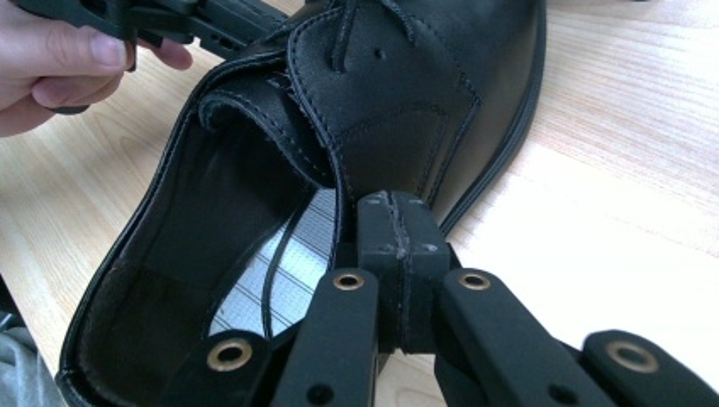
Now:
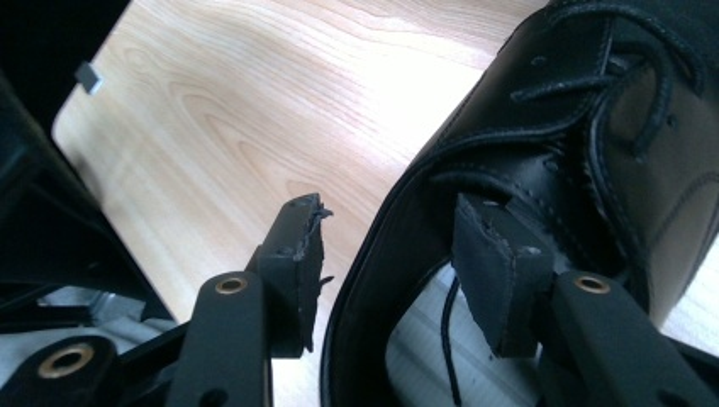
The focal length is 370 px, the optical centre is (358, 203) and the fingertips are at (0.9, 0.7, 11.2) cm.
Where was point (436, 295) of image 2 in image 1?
[260, 271]
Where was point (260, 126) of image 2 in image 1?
[143, 122]
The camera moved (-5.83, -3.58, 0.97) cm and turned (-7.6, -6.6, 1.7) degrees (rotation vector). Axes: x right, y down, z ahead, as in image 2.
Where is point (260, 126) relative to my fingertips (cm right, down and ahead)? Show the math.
Match in image 1: (143, 122)
Lens distortion: small
Without the rotation = (143, 122) rotated by (7.6, 6.6, -1.7) degrees = (187, 81)
Shift in x = 187 - 260 = -73 px
Pixels from centre = 187 - 358 = -171 px
Depth = (focal length × move right - pixels from centre × move ahead) / shift = (370 × (-5.83) - (-171) × 0.97) / (-73) = (-2157.1 - (-165.87)) / (-73) = -1991.23 / (-73) = 27.3 cm
Right of the camera = (x - centre x) × depth / focal length = (260 - 358) × 27.3 / 370 = -7.2 cm
Down from the camera = (y - centre y) × depth / focal length = (126 - 203) × 27.3 / 370 = -5.7 cm
From the fingertips = (right, down, depth) - fingertips = (-7.2, -5.7, 27.3) - (0.9, 0.7, 11.2) = (-8.1, -6.4, 16.1) cm
Would closing now pinch that exact spot? no
